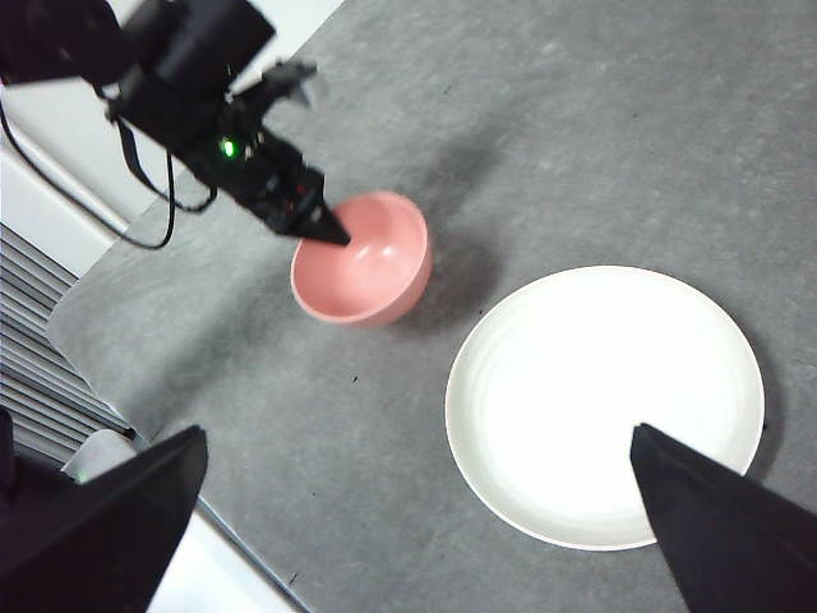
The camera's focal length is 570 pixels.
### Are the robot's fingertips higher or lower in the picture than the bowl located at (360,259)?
lower

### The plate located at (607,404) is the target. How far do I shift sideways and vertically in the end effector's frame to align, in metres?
0.129 metres to the right, 0.135 metres down

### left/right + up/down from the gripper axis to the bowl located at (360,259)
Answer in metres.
0.054 metres to the left, 0.081 metres down

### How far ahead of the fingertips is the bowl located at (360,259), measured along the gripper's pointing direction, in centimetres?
40.6 centimetres

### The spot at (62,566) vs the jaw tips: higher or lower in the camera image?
lower

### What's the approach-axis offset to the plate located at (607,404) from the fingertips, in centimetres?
24.0 centimetres

